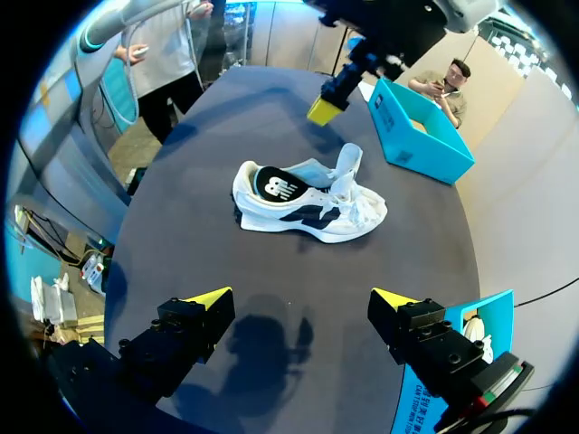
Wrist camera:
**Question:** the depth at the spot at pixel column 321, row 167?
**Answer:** 11.9 inches

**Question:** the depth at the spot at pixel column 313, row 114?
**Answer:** 7.1 inches

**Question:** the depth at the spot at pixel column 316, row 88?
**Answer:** 24.9 inches

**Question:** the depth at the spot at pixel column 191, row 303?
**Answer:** 2.9 inches

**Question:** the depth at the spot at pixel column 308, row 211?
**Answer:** 11.6 inches

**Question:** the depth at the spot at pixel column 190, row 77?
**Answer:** 26.8 inches

